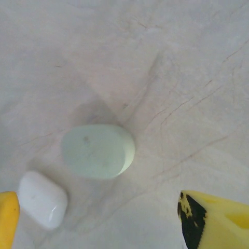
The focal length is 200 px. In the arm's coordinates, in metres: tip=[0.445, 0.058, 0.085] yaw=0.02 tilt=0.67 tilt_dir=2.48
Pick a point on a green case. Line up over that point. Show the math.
Green case: at (97, 151)
Spot straight below the gripper: (148, 165)
Offset right in the picture ~ -0.029 m
Offset up in the picture ~ 0.013 m
Picture right, in the arm's axes = (cos(yaw), sin(yaw)) = (cos(0.02), sin(0.02)) = (1.000, 0.020)
Picture up, in the arm's axes = (-sin(yaw), cos(yaw)) = (-0.020, 1.000)
Move = offset right * picture right + offset up * picture up = -0.029 * (1.000, 0.020) + 0.013 * (-0.020, 1.000) = (-0.029, 0.012) m
Target = tip + move = (0.445, 0.058) + (-0.029, 0.012) = (0.416, 0.070) m
Distance to move = sqrt((-0.029)**2 + 0.012**2) = 0.031 m
Already lined up (within 0.02 m)? 0.031 >= 0.02, so no
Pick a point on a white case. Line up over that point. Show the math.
White case: at (42, 199)
Spot straight below the gripper: (148, 165)
Offset right in the picture ~ -0.096 m
Offset up in the picture ~ -0.041 m
Picture right, in the arm's axes = (cos(yaw), sin(yaw)) = (cos(0.02), sin(0.02)) = (1.000, 0.020)
Picture up, in the arm's axes = (-sin(yaw), cos(yaw)) = (-0.020, 1.000)
Move = offset right * picture right + offset up * picture up = -0.096 * (1.000, 0.020) + (-0.041) * (-0.020, 1.000) = (-0.095, -0.043) m
Target = tip + move = (0.445, 0.058) + (-0.095, -0.043) = (0.350, 0.015) m
Distance to move = sqrt((-0.095)**2 + (-0.043)**2) = 0.104 m
Already lined up (within 0.02 m)? 0.104 >= 0.02, so no
